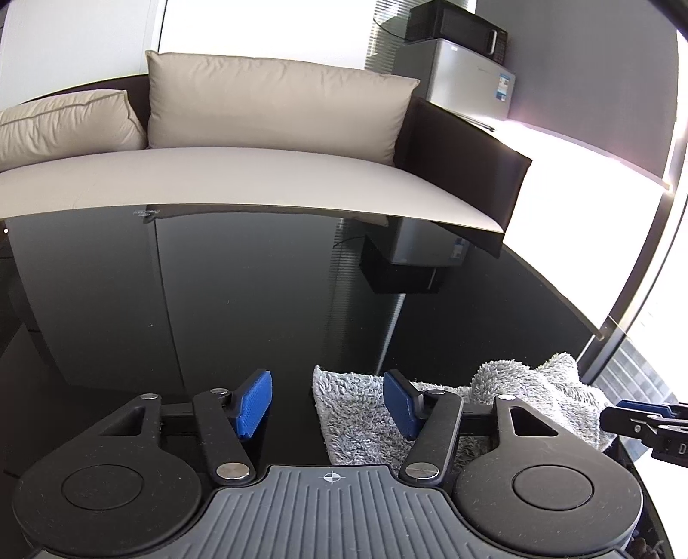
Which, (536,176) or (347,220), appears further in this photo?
(536,176)

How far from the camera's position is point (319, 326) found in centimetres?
22.7

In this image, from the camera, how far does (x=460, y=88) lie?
1128mm

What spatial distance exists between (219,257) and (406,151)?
114.5 centimetres

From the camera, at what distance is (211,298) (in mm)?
233

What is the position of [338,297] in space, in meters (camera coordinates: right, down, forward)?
(0.007, -0.005, 0.260)

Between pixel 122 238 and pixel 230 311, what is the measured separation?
18.5 centimetres

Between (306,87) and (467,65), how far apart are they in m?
0.80

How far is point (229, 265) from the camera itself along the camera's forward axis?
0.28m

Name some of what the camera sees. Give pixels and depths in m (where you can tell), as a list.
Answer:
- sofa [267,171]: 0.702 m
- towel [353,413]: 0.164 m
- black microwave [455,26]
- small silver fridge [465,86]: 1.123 m

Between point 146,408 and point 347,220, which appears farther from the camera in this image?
point 347,220

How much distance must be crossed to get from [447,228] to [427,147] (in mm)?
793

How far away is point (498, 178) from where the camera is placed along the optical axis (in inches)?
29.35

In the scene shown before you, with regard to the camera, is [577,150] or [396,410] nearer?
[396,410]

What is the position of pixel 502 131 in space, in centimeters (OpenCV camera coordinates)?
(86.1, -86.4, 128.4)

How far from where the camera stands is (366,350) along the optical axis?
0.21 metres

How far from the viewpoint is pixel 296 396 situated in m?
0.17

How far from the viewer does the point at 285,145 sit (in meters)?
1.00
